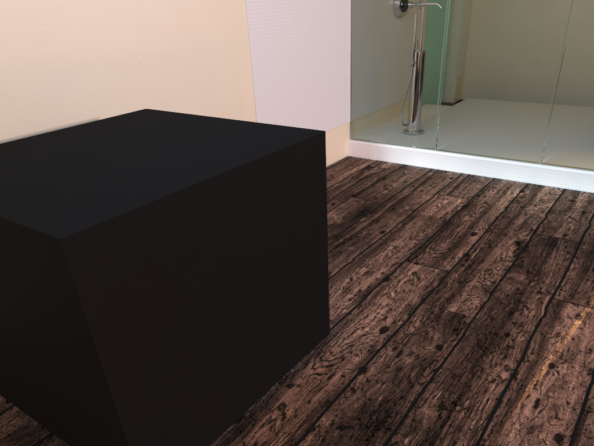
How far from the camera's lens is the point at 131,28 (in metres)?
2.18

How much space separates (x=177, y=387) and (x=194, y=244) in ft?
1.24

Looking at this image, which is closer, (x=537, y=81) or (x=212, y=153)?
(x=212, y=153)

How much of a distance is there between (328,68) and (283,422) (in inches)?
101

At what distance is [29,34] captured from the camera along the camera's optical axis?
1849mm

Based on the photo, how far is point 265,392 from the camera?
5.46 feet

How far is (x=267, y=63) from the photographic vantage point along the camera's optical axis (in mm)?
2934

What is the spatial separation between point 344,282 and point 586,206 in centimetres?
160

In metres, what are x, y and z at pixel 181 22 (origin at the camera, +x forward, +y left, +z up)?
(2.39, 0.53, 1.02)

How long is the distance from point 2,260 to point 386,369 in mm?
1198

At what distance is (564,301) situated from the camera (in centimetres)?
205

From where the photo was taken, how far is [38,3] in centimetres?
185

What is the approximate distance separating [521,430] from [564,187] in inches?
83.3

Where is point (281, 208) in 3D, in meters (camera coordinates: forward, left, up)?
(1.44, 0.04, 0.10)

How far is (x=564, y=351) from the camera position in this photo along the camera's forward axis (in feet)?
5.85

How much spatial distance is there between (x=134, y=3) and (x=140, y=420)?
68.6 inches

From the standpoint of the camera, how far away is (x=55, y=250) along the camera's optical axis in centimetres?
94

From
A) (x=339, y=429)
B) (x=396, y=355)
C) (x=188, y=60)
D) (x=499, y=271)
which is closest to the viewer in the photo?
(x=339, y=429)

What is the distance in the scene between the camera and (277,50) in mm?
2976

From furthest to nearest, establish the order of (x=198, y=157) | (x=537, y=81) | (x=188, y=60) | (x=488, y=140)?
(x=488, y=140), (x=537, y=81), (x=188, y=60), (x=198, y=157)

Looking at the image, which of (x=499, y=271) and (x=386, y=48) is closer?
(x=499, y=271)

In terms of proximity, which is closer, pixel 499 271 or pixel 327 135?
pixel 499 271

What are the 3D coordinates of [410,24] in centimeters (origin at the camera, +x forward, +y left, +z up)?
(330, -73, 141)
